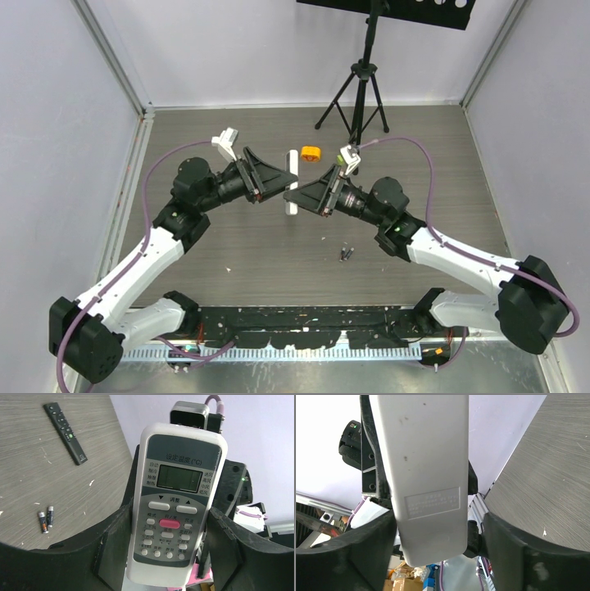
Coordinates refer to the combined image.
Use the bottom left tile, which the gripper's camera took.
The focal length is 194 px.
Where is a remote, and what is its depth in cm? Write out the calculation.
Pixel: (177, 479)
Opposite edges: (133, 501), (208, 510)
Span in the image = √((208 − 133)² + (510 − 501)²) = 76 px
Actual span ≈ 5.0 cm
Depth = focal length × actual span / span in the image = 194 × 5.0 / 76 = 12.8 cm
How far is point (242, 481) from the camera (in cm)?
19.9
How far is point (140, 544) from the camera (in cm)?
13.5
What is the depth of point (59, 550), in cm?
6.2
